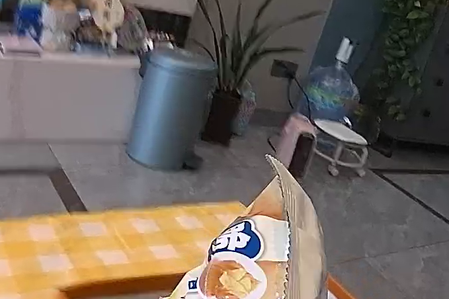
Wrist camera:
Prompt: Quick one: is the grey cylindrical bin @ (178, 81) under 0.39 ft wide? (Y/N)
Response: N.

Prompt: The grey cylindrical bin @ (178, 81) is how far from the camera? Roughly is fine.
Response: Approximately 5 ft.

